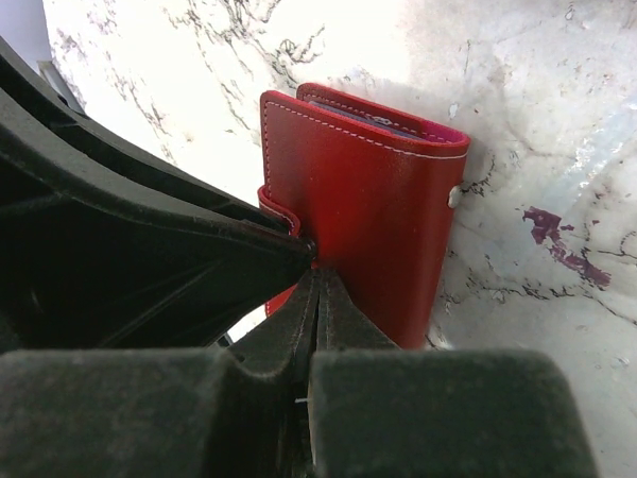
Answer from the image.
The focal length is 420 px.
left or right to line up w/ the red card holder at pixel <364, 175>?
For the red card holder at pixel <364, 175>, it's right.

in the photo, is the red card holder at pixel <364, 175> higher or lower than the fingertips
In the photo, the red card holder at pixel <364, 175> appears higher than the fingertips.

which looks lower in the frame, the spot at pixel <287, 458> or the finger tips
In the frame, the spot at pixel <287, 458> appears lower than the finger tips.

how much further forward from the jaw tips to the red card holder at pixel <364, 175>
The red card holder at pixel <364, 175> is 0.3 inches ahead.

